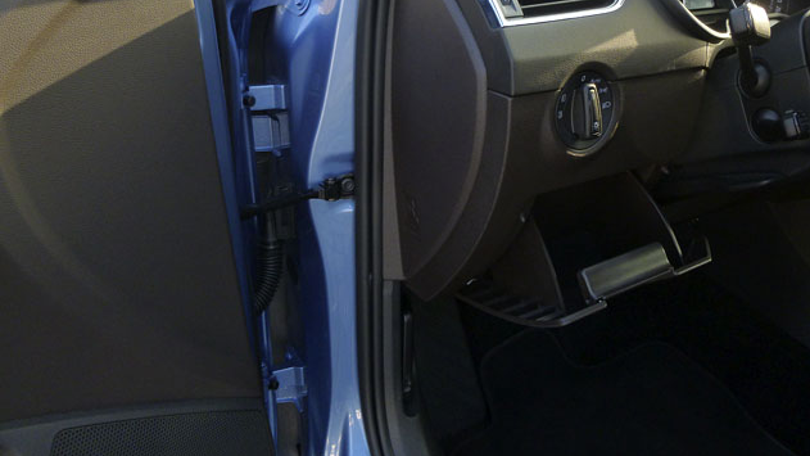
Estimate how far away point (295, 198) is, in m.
0.728
